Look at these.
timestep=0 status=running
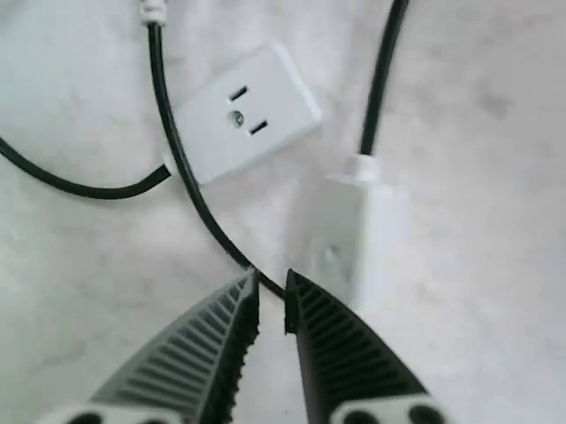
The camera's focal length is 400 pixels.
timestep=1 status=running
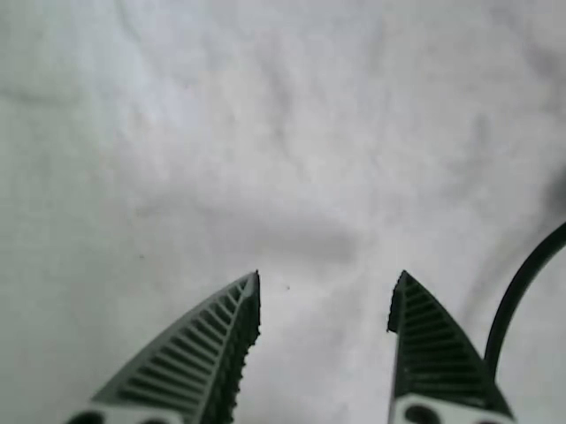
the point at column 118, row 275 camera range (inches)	5.3
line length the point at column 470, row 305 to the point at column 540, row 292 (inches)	0.9
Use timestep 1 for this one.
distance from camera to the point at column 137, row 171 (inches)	4.8
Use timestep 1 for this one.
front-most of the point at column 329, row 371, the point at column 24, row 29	point at column 24, row 29
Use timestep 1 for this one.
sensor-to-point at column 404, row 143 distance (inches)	4.5
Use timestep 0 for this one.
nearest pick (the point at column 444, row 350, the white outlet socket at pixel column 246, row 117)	white outlet socket at pixel column 246, row 117
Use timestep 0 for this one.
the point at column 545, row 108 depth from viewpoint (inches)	4.5
